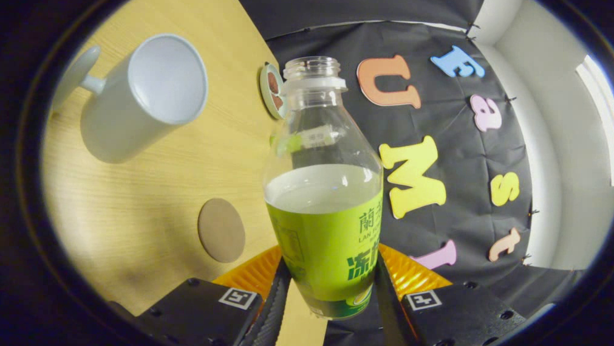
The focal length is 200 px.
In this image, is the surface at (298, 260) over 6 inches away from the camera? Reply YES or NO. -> NO.
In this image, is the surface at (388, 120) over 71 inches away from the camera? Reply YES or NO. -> NO.
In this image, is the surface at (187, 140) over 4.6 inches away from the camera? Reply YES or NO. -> YES.
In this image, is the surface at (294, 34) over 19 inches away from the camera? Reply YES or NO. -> YES.
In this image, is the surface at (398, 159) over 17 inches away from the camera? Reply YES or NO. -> YES.
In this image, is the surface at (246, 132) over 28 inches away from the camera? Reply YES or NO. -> NO.
